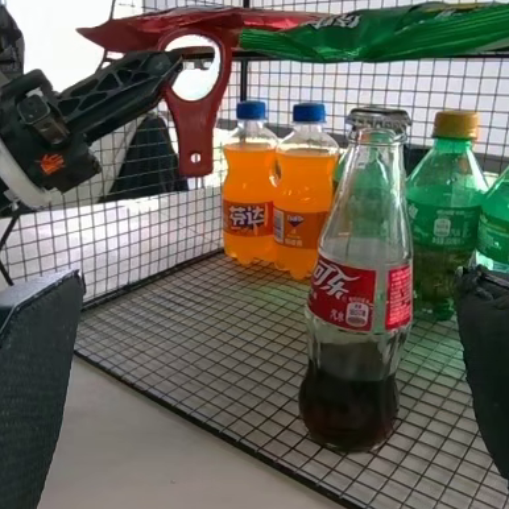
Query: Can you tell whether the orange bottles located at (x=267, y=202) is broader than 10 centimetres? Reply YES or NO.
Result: NO
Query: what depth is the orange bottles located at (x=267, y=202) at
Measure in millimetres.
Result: 499 millimetres, roughly.
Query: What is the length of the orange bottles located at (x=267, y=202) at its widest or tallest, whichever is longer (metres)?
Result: I make the orange bottles located at (x=267, y=202) about 0.16 metres.
